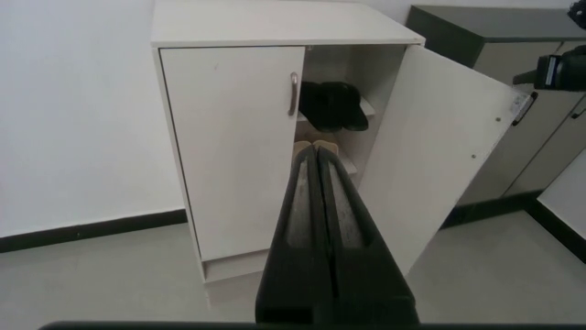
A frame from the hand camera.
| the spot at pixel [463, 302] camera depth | 101.2 cm |
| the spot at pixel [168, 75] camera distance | 47.6 cm |
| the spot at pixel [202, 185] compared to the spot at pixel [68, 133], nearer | the spot at pixel [202, 185] |
